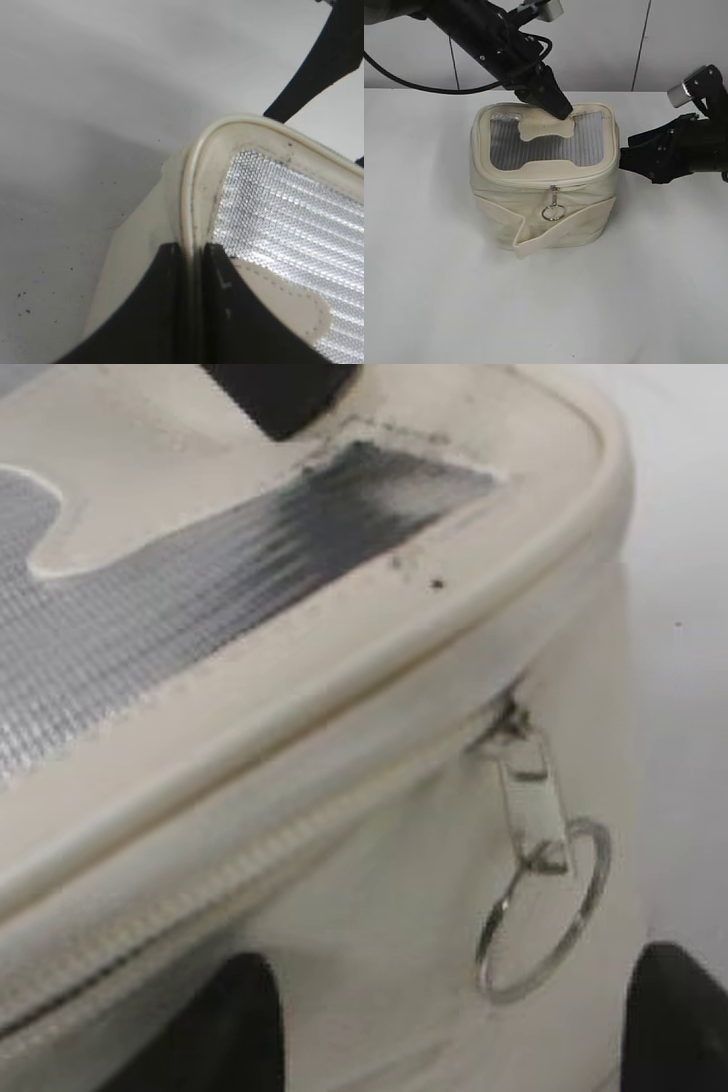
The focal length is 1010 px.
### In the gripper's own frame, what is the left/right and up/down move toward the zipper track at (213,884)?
Before approaching the zipper track at (213,884), the arm must first move 24 millimeters to the left and 25 millimeters up.

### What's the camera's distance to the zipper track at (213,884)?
As far as I can tell, the zipper track at (213,884) is 103 millimeters from the camera.

